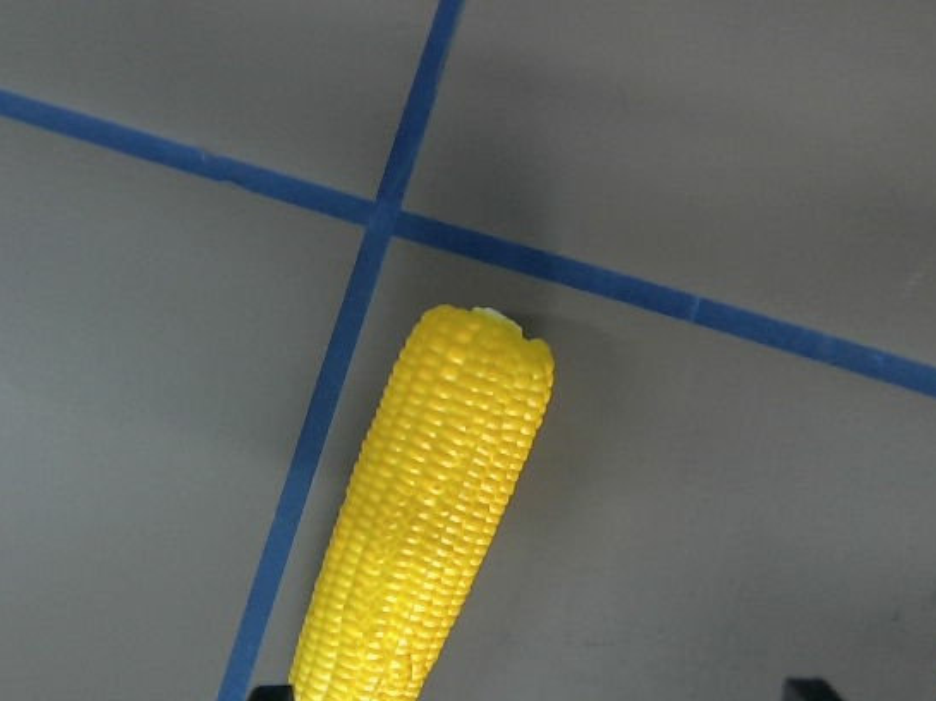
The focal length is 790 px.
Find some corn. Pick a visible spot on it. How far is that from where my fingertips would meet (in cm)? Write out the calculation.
Where the fingertips would meet: pixel (531, 700), depth ≈ 16.0 cm
Corn: pixel (449, 442), depth ≈ 24.1 cm
Ahead = object depth − fingertip depth = 24.1 − 16.0 = 8.1 cm
Right of the fingertips ≈ -1.9 cm
Down from the fingertips ≈ -4.9 cm
Straight-line distance = √(ahead² + right² + down²) = √(8.1² + (-1.9)² + (-4.9)²) = 9.7 cm
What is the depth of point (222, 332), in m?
0.30
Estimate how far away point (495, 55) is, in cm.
28.7
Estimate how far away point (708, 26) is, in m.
0.28
